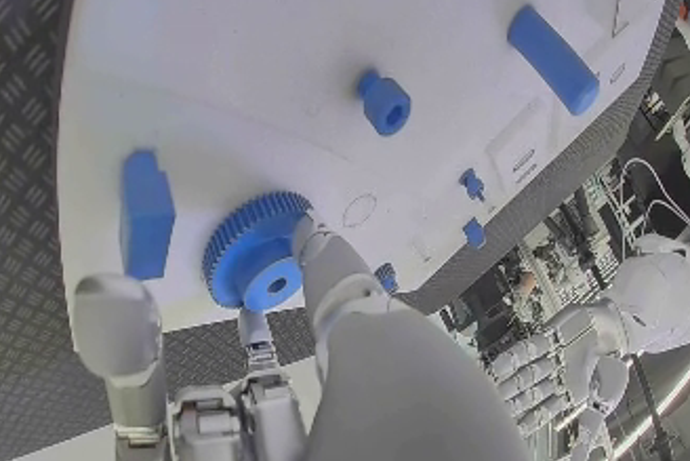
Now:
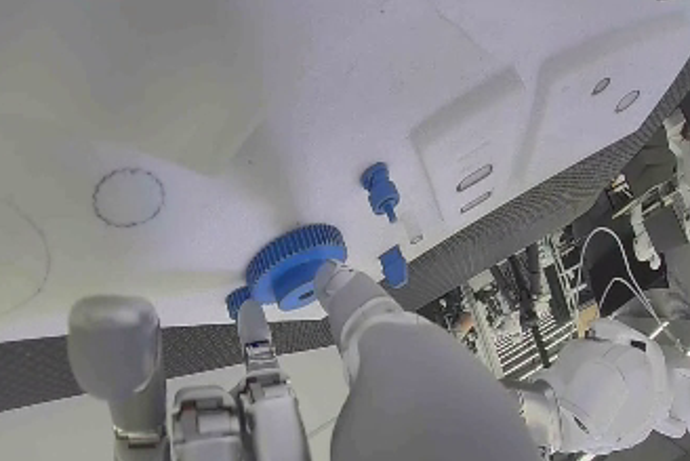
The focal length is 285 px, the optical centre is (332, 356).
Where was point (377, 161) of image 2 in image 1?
[469, 168]
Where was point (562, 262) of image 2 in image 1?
[616, 198]
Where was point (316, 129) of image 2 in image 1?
[444, 160]
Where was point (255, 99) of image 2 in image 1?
[424, 153]
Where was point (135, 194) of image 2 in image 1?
[361, 206]
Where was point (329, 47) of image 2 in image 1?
[456, 124]
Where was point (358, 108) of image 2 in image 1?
[464, 145]
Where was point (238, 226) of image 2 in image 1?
[396, 220]
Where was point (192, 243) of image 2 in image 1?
[371, 234]
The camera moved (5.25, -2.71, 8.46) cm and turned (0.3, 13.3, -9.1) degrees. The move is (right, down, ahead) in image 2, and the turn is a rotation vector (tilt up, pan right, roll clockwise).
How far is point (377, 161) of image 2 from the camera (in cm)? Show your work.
In image 1: (469, 168)
Lens distortion: too large to triangulate
Estimated depth: about 11.2 cm
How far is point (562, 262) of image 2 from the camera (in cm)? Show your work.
In image 1: (616, 198)
Lens distortion: too large to triangulate
Estimated depth: about 344.7 cm
